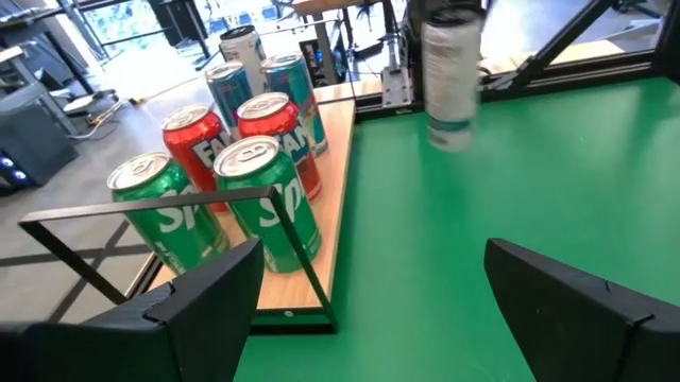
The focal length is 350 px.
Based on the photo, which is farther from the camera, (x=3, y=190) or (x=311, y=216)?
(x=3, y=190)

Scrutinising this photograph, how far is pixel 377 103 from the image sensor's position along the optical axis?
2.064 ft

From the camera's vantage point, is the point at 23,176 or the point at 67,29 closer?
the point at 23,176

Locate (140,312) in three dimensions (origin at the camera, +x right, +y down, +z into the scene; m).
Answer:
(-0.036, 0.021, 0.061)

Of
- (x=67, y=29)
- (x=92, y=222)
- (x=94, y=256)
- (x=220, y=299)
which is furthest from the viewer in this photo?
(x=67, y=29)

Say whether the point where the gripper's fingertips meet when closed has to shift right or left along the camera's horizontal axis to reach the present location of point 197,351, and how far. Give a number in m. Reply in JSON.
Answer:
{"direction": "left", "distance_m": 0.040}

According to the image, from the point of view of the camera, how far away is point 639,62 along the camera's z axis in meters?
0.524

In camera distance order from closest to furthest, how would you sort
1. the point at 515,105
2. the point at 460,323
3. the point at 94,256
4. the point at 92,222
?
the point at 460,323, the point at 515,105, the point at 94,256, the point at 92,222

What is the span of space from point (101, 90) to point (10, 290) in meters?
2.523

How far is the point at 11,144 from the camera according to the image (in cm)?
233.6

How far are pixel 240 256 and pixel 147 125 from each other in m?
3.386

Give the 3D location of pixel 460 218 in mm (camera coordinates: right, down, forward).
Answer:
(135, 28, 395)

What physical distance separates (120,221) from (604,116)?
2247 mm

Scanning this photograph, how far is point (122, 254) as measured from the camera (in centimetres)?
174.7

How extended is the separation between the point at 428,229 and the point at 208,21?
4.275 m

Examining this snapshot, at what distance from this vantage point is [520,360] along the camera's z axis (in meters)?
0.272

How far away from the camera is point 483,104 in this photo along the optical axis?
1.827 ft

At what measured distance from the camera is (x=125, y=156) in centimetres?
258.5

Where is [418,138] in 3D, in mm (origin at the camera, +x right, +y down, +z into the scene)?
(115, -86, 531)

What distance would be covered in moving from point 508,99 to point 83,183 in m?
2.800

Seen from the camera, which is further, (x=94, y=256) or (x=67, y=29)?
(x=67, y=29)

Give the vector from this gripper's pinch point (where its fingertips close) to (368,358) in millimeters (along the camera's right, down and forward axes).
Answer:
(12, 125, 192)

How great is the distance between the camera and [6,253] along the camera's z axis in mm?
1953

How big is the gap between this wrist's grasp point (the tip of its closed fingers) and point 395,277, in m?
0.260

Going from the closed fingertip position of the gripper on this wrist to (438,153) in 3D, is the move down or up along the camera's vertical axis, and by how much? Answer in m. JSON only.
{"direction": "up", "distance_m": 0.077}

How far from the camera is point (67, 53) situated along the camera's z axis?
3373 mm

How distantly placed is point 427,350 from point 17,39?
4.155 metres
